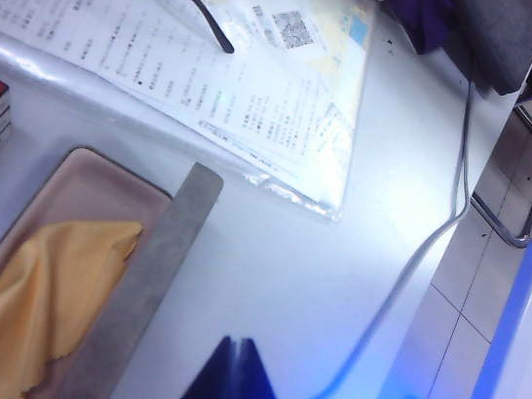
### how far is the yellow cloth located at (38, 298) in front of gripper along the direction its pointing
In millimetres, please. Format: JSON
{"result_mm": 93}

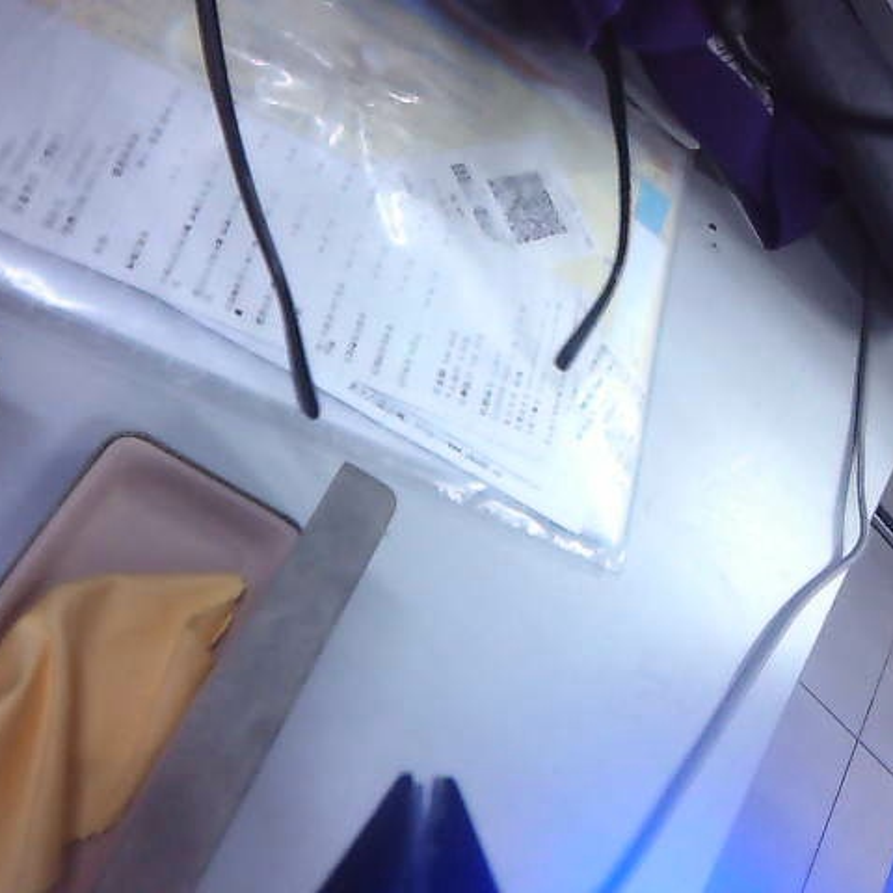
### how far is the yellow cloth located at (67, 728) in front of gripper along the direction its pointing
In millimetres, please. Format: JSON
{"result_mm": 93}

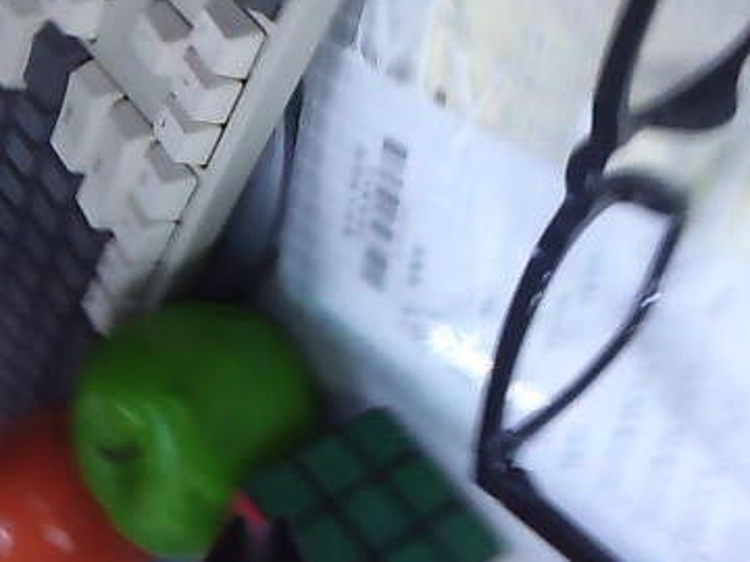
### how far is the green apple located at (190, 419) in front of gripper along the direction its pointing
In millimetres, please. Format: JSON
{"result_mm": 136}

